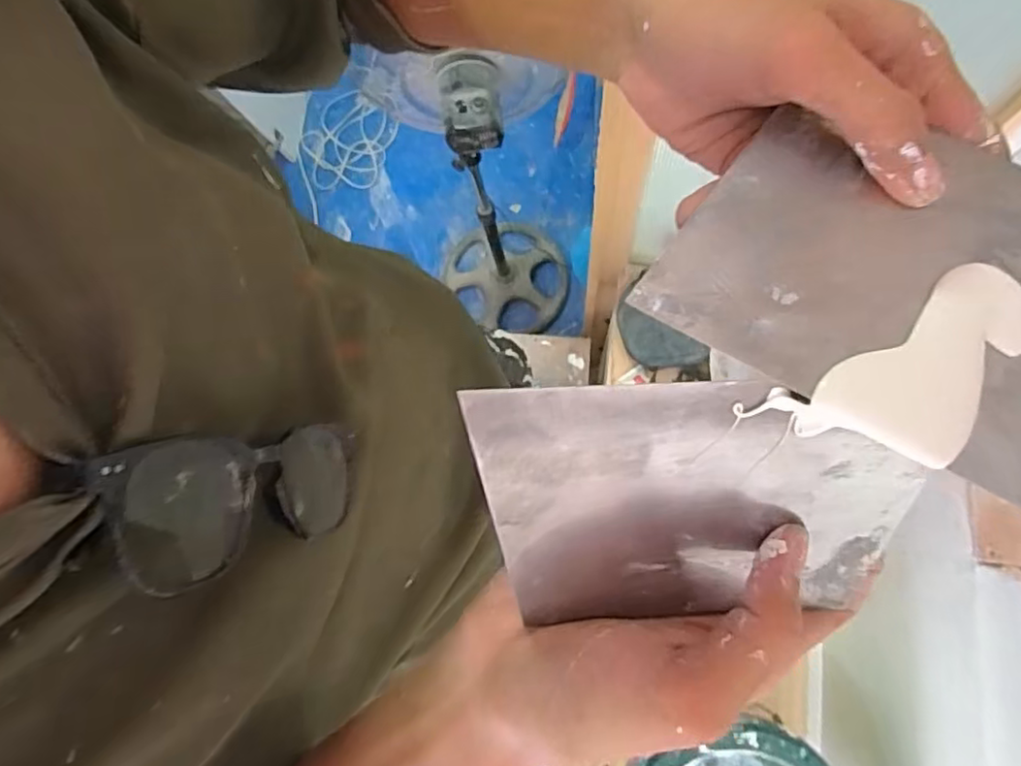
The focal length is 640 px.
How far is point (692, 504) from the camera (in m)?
0.188
